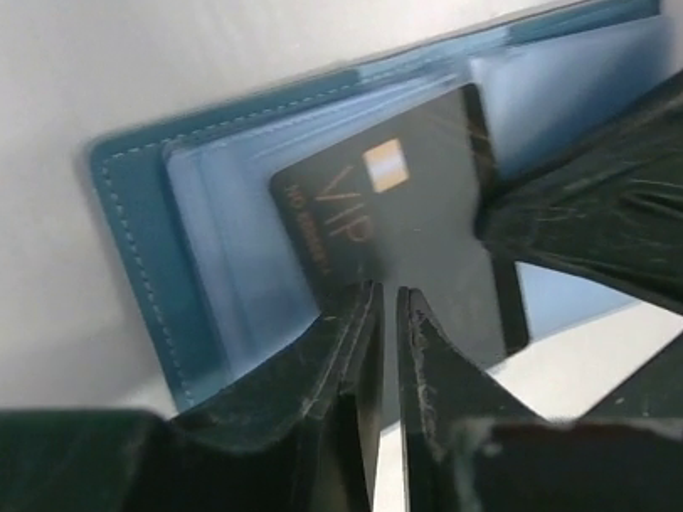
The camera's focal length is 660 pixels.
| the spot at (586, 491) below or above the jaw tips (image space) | below |
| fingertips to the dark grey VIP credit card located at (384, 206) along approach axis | 2.2 cm |
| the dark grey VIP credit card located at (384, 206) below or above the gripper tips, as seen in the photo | above |
